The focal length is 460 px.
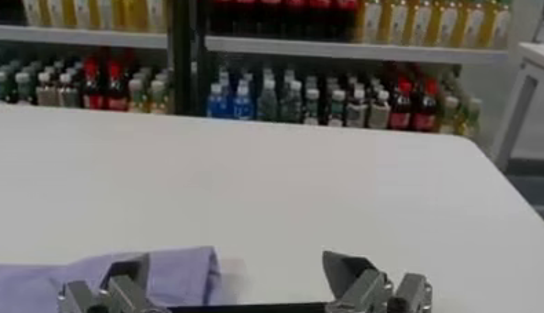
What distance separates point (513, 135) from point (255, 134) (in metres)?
0.99

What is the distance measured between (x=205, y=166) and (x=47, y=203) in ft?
0.54

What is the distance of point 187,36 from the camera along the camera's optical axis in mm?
1260

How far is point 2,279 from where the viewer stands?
0.32m

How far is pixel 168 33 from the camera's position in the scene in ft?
4.25

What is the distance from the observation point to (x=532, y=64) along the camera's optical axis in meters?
1.20

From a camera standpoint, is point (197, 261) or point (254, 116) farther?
point (254, 116)

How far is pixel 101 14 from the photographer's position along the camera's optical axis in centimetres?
132.9

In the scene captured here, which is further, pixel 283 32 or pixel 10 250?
pixel 283 32

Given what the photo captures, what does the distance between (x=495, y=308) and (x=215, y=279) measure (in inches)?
8.21

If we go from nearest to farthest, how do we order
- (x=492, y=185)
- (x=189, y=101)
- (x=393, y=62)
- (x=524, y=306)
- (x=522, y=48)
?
1. (x=524, y=306)
2. (x=492, y=185)
3. (x=522, y=48)
4. (x=189, y=101)
5. (x=393, y=62)

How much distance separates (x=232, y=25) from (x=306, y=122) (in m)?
0.37

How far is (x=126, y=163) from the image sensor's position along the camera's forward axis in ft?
1.60

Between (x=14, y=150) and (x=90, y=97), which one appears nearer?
(x=14, y=150)

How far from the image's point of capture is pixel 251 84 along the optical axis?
1.49 meters

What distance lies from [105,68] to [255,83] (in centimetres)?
48.2

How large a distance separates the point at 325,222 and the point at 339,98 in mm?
1052

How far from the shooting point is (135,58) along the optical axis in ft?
5.14

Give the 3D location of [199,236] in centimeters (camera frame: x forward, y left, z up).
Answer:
(38.4, 6.3, -6.8)

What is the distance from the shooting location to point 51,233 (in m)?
0.37

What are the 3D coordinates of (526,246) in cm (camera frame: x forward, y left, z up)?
(41.1, -22.6, -8.0)

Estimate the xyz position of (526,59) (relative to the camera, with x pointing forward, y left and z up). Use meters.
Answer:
(1.216, -0.646, 0.242)

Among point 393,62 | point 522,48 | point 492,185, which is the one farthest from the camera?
point 393,62
